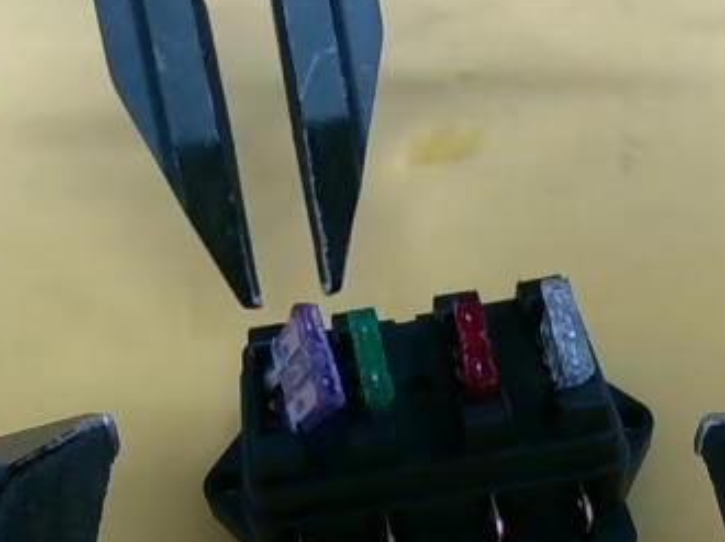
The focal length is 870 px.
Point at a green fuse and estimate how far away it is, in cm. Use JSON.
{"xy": [361, 321], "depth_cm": 14.3}
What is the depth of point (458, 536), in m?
0.15
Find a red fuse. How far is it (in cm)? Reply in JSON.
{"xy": [480, 374], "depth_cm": 13.8}
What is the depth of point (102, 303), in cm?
20.5
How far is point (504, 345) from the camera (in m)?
0.15
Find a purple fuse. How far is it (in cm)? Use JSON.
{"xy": [304, 358], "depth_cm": 14.3}
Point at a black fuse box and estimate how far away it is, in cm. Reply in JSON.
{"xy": [444, 494], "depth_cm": 13.8}
